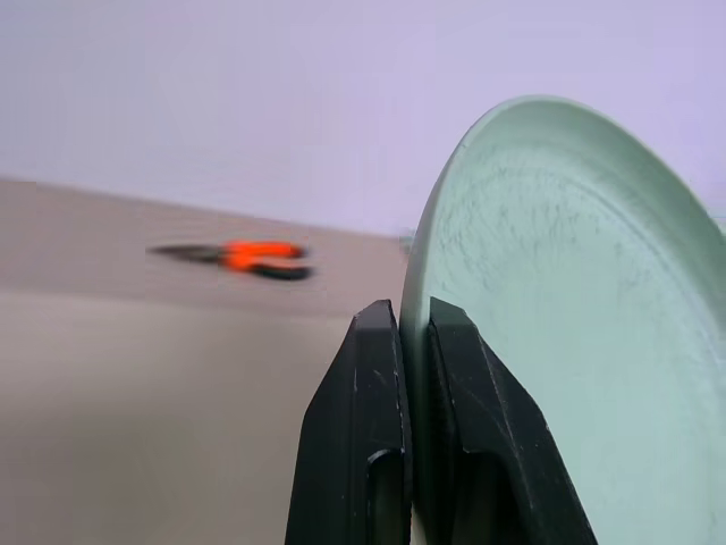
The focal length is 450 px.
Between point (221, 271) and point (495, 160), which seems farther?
point (221, 271)

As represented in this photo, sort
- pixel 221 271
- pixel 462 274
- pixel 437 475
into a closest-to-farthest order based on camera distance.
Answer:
pixel 437 475 → pixel 462 274 → pixel 221 271

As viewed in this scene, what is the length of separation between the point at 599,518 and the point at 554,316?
0.060m

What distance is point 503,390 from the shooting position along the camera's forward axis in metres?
0.068

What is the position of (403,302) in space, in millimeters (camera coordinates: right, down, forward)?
(8, 6, 88)

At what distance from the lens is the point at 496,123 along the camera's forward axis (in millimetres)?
141

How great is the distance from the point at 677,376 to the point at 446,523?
0.161 meters

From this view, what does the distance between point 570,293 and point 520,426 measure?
0.104 m

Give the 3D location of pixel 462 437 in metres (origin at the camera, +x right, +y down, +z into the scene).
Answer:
(0.013, 0.022, 0.061)

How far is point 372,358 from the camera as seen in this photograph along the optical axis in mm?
73

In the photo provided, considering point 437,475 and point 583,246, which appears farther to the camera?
point 583,246

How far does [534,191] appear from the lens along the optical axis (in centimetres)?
15.8

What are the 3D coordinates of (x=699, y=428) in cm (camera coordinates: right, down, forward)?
(13.2, 6.1, 17.3)

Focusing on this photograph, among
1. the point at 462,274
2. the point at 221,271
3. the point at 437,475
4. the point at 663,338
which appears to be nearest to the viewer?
the point at 437,475

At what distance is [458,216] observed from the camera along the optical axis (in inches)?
5.22

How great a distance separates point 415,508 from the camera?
0.240ft

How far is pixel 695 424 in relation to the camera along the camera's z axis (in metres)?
0.173

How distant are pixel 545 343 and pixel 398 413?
9.1 centimetres

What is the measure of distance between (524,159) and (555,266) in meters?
0.039

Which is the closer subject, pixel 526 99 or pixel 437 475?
pixel 437 475

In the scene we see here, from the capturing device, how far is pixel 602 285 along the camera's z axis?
168mm

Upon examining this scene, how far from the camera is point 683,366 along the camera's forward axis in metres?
0.183

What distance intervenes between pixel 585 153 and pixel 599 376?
0.087 metres
